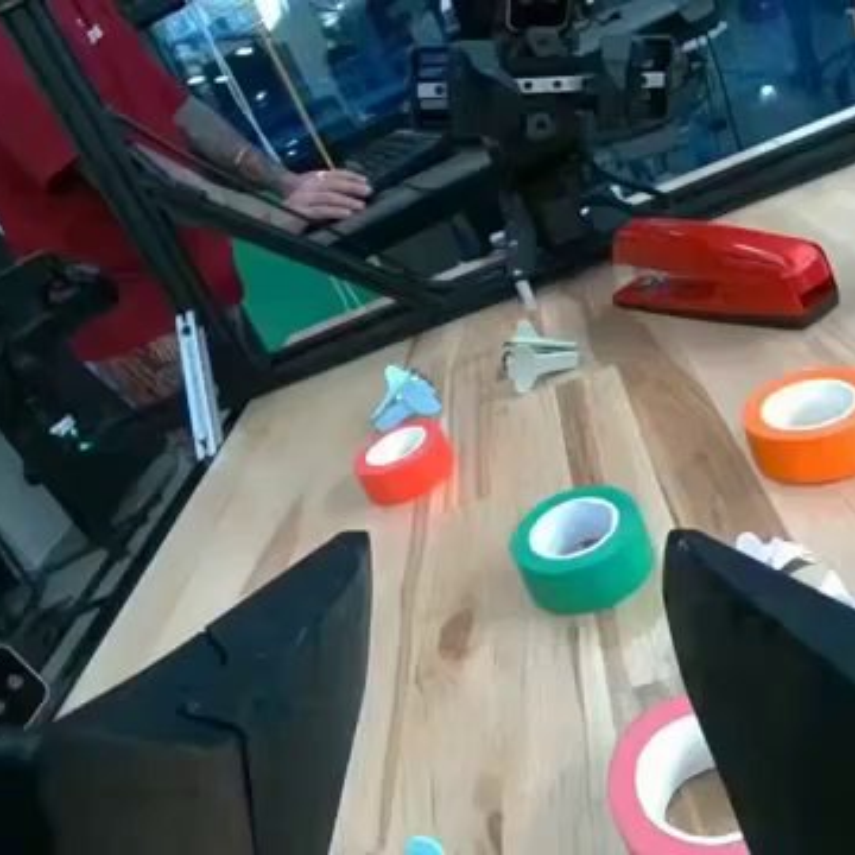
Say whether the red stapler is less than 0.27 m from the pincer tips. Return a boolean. False
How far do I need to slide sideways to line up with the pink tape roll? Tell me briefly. Roughly 0.053 m to the right for the pink tape roll.
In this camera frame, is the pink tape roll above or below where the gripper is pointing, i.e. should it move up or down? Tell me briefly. Down, as the camera sees it.
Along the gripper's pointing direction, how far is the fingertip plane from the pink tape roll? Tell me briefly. 0.091 m forward.
